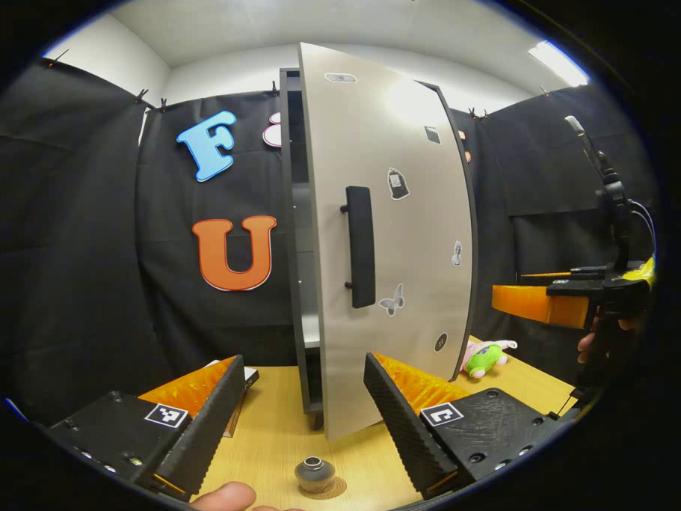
Seen from the camera, the plush toy at (482, 354) lies at a depth of 64cm.
Between point (184, 275) and point (480, 187), the greater distance from the camera belongs to point (480, 187).
The depth of point (469, 321) is 46cm.
The range from the camera to point (199, 251) is 75cm.
In this image, the depth of point (273, 210) is roughly 82cm.
Seen from the camera, point (196, 265) lies at a depth of 75cm.
From where the picture was taken, point (478, 157) is about 107cm away.
